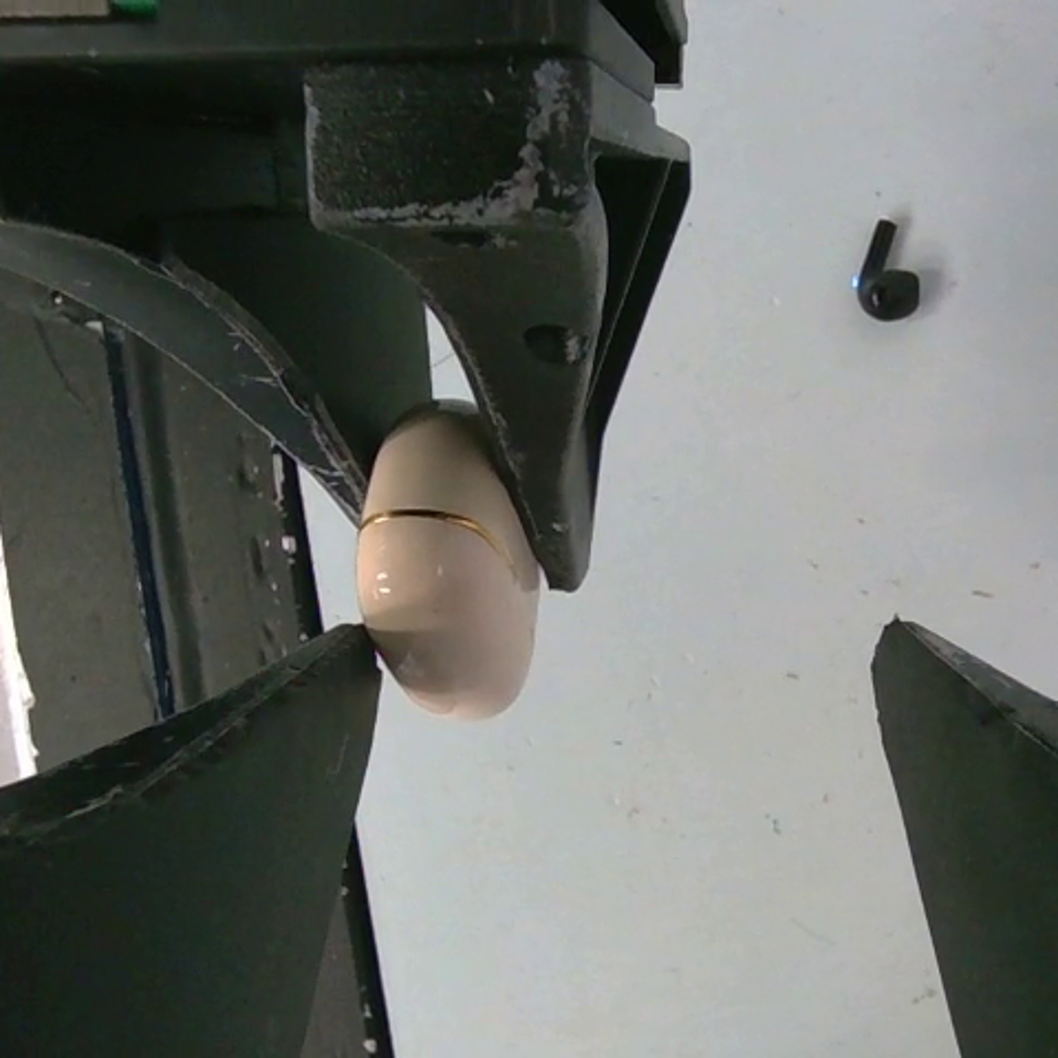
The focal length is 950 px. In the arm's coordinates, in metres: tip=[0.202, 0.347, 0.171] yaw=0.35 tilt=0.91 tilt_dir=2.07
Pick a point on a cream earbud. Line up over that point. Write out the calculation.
Cream earbud: pixel (448, 578)
Going straight down, the gripper lands at: (721, 591)
Gap right in the picture ~ -0.024 m
Gap up in the picture ~ 0.011 m
Picture right, in the arm's axes = (cos(yaw), sin(yaw)) = (cos(0.35), sin(0.35)) = (0.939, 0.343)
Picture up, in the arm's axes = (-sin(yaw), cos(yaw)) = (-0.343, 0.939)
Move = gap right * picture right + gap up * picture up = -0.024 * (0.939, 0.343) + 0.011 * (-0.343, 0.939) = (-0.026, 0.002) m
Goal = tip + move = (0.202, 0.347) + (-0.026, 0.002) = (0.176, 0.349) m
Distance to move = sqrt((-0.026)**2 + 0.002**2) = 0.026 m
Lined up before moving (within 0.02 m)? 0.026 >= 0.02, so no
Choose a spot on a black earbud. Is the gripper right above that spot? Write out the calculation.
Black earbud: pixel (884, 285)
Going straight down, the gripper lands at: (721, 591)
Gap right in the picture ~ 0.049 m
Gap up in the picture ~ 0.092 m
Picture right, in the arm's axes = (cos(yaw), sin(yaw)) = (cos(0.35), sin(0.35)) = (0.939, 0.343)
Picture up, in the arm's axes = (-sin(yaw), cos(yaw)) = (-0.343, 0.939)
Move = gap right * picture right + gap up * picture up = 0.049 * (0.939, 0.343) + 0.092 * (-0.343, 0.939) = (0.014, 0.103) m
Goal = tip + move = (0.202, 0.347) + (0.014, 0.103) = (0.216, 0.450) m
Distance to move = sqrt(0.014**2 + 0.103**2) = 0.104 m
Lined up (within 0.02 m)? 0.104 >= 0.02, so no
